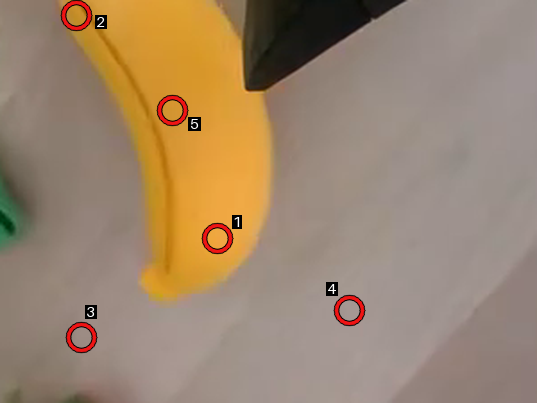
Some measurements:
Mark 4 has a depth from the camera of 0.17 m.
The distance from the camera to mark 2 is 0.13 m.
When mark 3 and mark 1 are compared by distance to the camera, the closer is mark 1.
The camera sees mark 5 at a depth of 0.13 m.
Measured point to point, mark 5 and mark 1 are 0.03 m apart.
